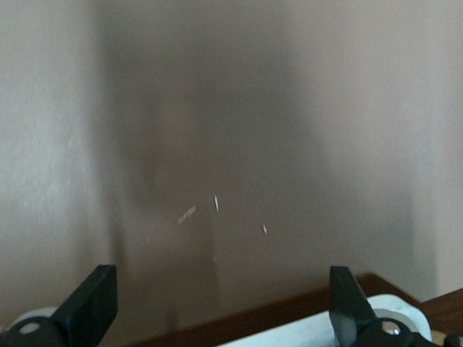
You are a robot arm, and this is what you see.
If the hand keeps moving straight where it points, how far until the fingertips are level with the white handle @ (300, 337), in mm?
20 millimeters
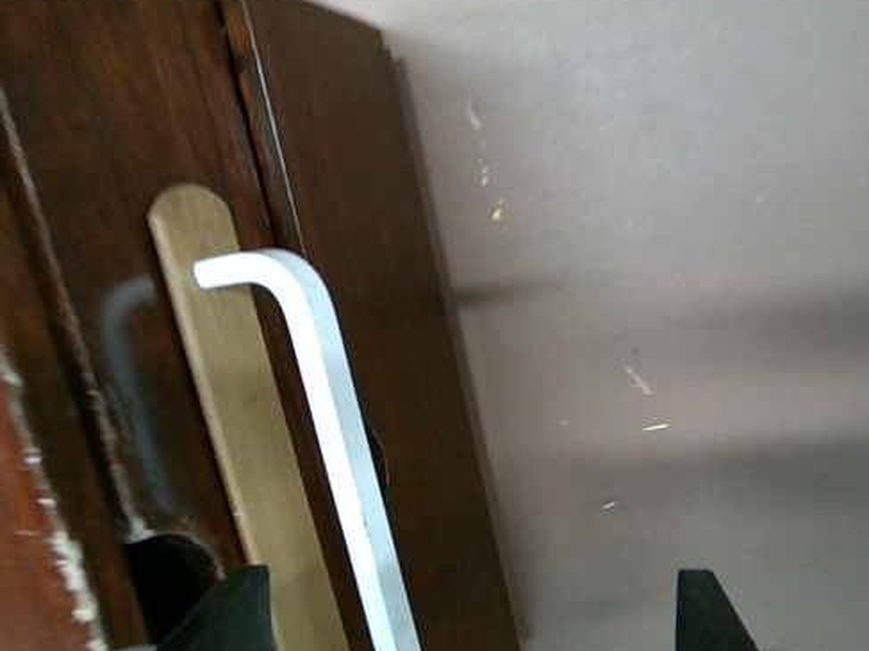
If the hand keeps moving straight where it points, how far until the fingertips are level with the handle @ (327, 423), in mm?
13 millimeters
